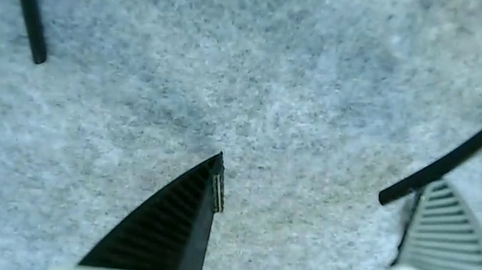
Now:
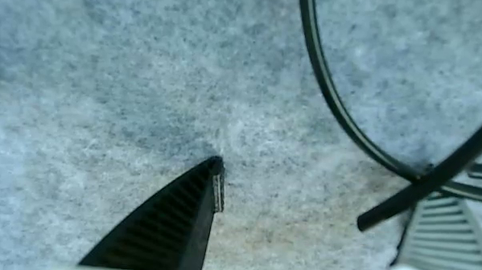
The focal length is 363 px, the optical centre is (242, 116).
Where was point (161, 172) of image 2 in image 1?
[194, 151]
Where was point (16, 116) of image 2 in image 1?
[62, 91]
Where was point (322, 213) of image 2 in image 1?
[342, 195]
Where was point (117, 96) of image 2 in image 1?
[161, 75]
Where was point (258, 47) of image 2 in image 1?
[301, 33]
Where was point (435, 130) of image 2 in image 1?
[456, 117]
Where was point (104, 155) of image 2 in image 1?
[141, 132]
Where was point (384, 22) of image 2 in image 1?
[419, 13]
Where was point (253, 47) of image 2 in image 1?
[296, 32]
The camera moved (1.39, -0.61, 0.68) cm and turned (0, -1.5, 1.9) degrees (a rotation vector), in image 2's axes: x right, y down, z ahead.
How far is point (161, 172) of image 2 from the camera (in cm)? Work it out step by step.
Match in image 1: (194, 151)
Lens distortion: small
Without the rotation = (194, 151) rotated by (0, 1.5, -1.9) degrees = (205, 152)
Disparity in x = 205 - 161 = 44 px
Pixels from centre = 205 - 242 = -37 px
Depth = (focal length * move right - pixels from centre * move ahead) / disparity = (363 * 1.39 - (-37) * 0.68) / 44 = (504.57 - (-25.16)) / 44 = 529.73 / 44 = 12.0 cm
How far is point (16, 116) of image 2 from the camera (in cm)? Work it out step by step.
Match in image 1: (62, 91)
Lens distortion: small
Without the rotation = (62, 91) rotated by (0, 1.5, -1.9) degrees = (73, 97)
Disparity in x = 73 - 16 = 57 px
Pixels from centre = 73 - 242 = -169 px
Depth = (focal length * move right - pixels from centre * move ahead) / disparity = (363 * 1.39 - (-169) * 0.68) / 57 = (504.57 - (-114.92)) / 57 = 619.49 / 57 = 10.9 cm
